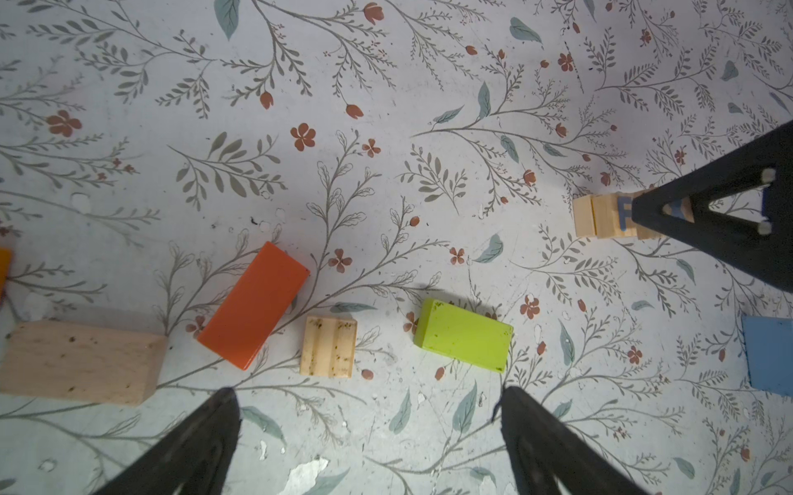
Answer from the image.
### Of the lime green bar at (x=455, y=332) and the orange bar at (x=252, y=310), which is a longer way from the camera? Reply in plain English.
Looking at the lime green bar at (x=455, y=332) and the orange bar at (x=252, y=310), the one further back is the lime green bar.

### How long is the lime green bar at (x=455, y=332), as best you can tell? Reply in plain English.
The object referred to as the lime green bar at (x=455, y=332) is roughly 0.062 m long.

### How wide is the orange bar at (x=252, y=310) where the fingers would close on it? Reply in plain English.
Edge to edge, the orange bar at (x=252, y=310) spans 0.029 m.

